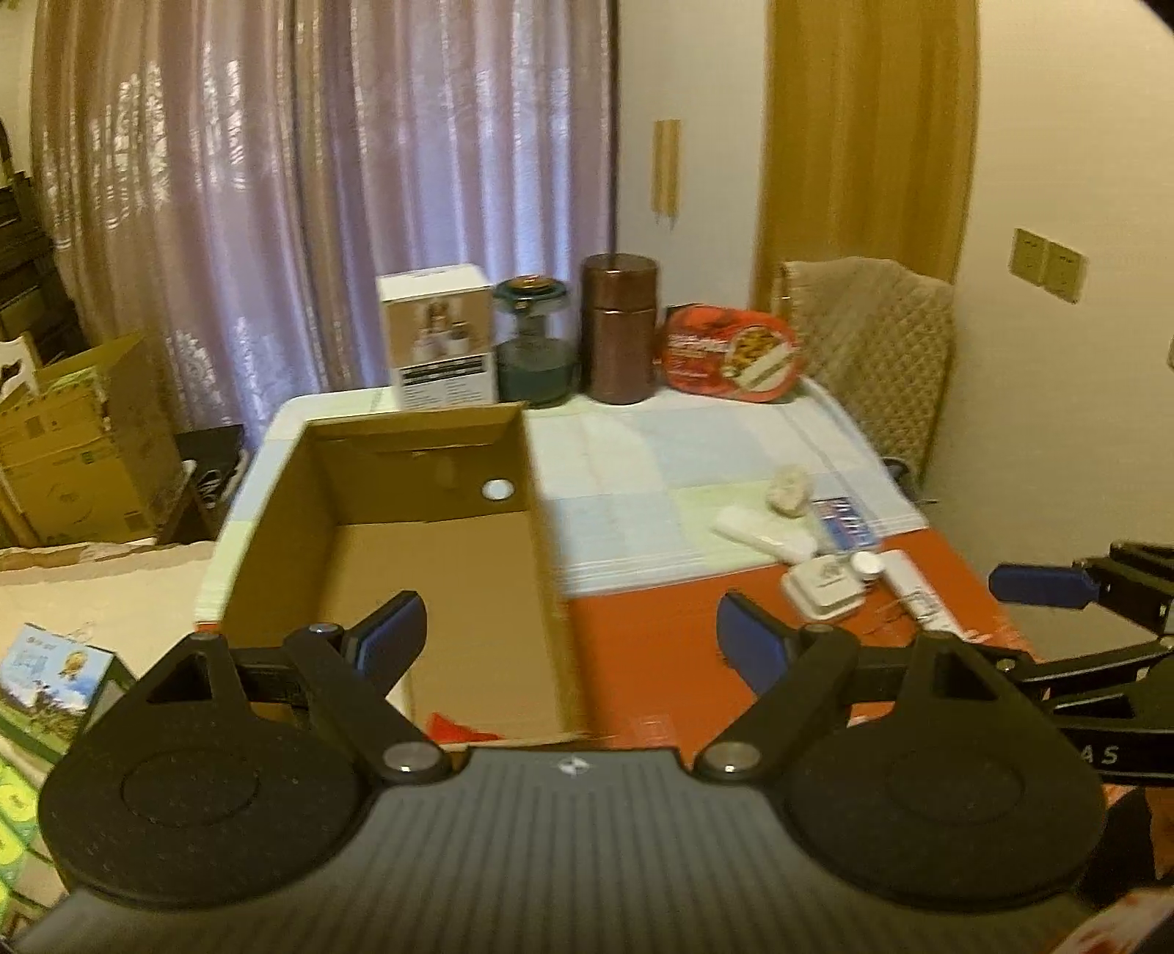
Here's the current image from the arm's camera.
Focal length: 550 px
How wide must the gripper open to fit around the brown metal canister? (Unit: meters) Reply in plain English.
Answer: About 0.099 metres.
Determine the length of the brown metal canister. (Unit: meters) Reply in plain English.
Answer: close to 0.206 metres
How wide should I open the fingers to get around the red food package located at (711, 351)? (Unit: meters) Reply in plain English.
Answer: I'd say 0.126 metres.
